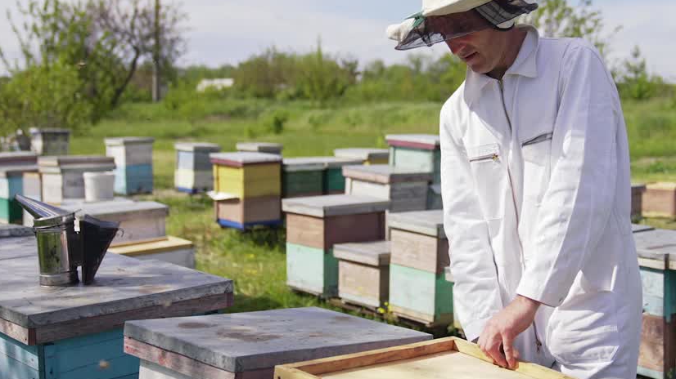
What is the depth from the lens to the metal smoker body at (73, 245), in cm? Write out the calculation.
Opposite edges: (16, 195), (93, 282)
Actual size parallel to the image plane ≈ 37.0 cm
Apparent size = √((93 − 16)² + (282 − 195)²) = 116 px
Focal length ≈ 820 px
Depth = focal length × actual size ÷ apparent size = 820 × 37.0 ÷ 116 = 261.6 cm
